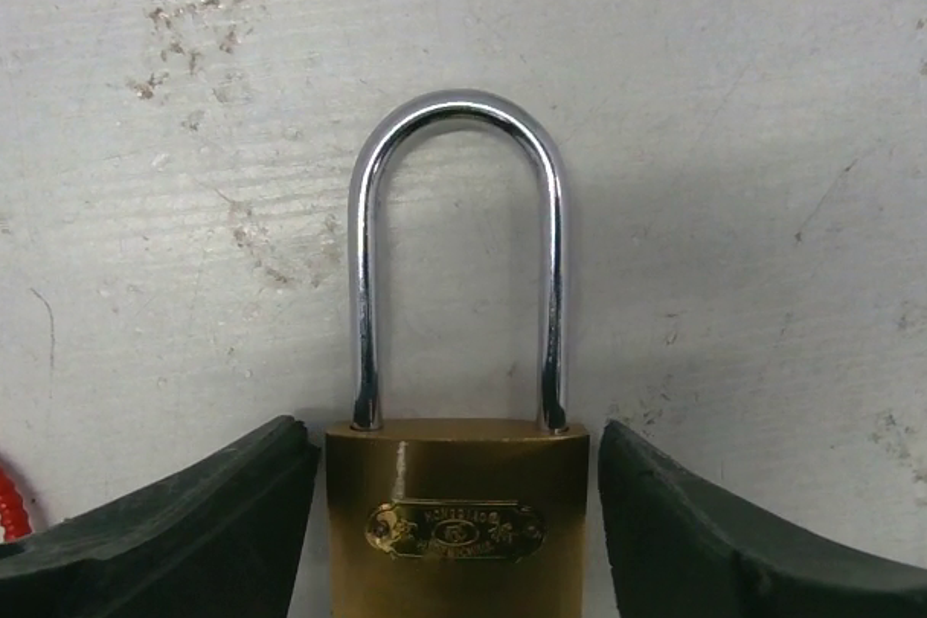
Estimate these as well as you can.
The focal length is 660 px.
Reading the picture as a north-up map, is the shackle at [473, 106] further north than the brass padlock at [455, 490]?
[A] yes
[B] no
A

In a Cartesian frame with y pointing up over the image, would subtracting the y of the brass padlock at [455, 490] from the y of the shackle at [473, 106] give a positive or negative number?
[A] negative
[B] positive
B

